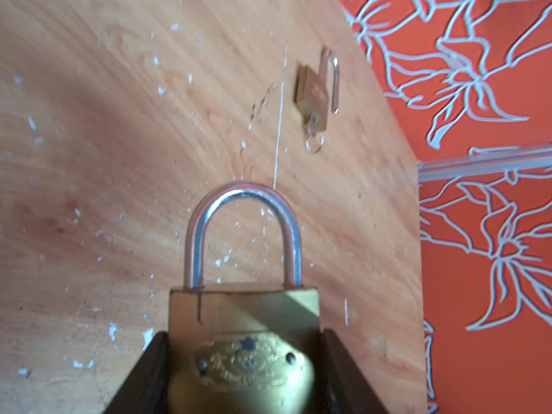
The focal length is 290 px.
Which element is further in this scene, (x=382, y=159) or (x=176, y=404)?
(x=382, y=159)

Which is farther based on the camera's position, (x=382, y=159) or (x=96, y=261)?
(x=382, y=159)

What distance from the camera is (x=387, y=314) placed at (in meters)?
0.478

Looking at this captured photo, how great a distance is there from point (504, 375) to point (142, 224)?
0.744 metres

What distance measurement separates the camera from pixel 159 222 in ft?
0.542

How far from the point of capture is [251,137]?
24.2 cm

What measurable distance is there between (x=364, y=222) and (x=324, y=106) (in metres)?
0.180

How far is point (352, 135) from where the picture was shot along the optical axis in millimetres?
432

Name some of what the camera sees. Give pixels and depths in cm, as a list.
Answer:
- shut padlock [243,336]: 8.2 cm

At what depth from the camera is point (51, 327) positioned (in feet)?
0.390

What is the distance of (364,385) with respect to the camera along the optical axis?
74 millimetres

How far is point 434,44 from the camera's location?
524 millimetres

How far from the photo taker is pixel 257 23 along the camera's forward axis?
26.3 cm

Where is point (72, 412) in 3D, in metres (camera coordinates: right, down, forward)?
(-0.090, 0.084, 0.125)

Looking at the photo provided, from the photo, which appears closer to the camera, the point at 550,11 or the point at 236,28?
the point at 236,28

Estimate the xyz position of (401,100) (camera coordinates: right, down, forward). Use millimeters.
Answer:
(266, -218, 646)

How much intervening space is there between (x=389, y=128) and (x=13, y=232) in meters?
0.621

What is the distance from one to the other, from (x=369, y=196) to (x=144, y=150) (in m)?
0.376
